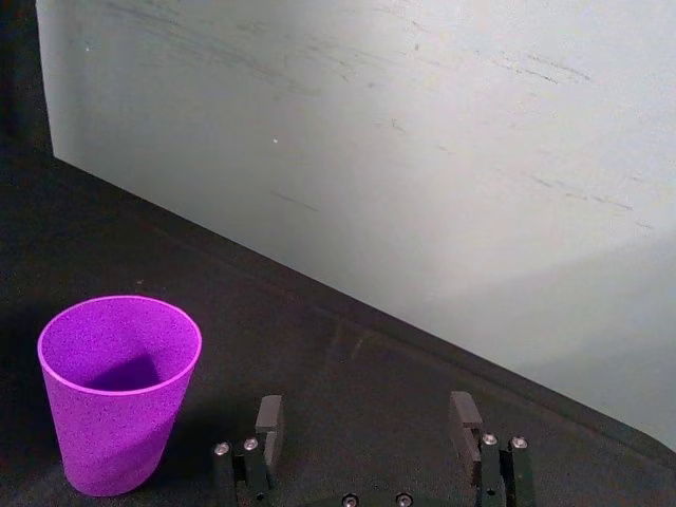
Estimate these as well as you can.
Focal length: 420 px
How much distance separates the camera from the cup near (118, 356)? Tell me briefly.
Answer:
Looks like 219 millimetres.
I need the length of the cup near (118, 356). Answer in a sentence.
Answer:
It comes to about 96 millimetres.
